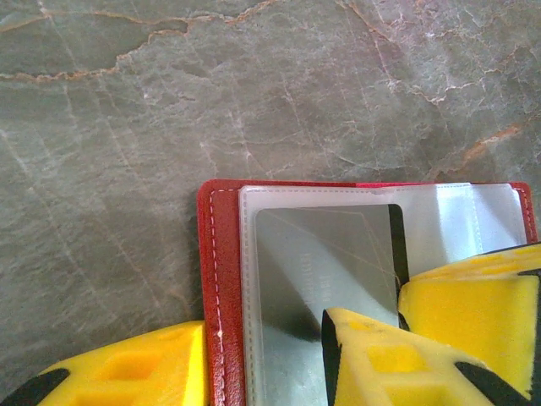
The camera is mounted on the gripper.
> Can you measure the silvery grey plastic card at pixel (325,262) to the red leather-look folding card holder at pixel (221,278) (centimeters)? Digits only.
3.2
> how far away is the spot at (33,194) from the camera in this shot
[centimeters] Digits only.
7.9
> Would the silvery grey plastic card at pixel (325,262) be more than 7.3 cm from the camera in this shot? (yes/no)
Yes
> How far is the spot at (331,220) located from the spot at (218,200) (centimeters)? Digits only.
3.5
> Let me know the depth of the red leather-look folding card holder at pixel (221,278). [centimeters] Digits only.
8.6
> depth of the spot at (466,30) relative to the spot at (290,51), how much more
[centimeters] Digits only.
4.7
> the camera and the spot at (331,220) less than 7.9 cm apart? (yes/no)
No
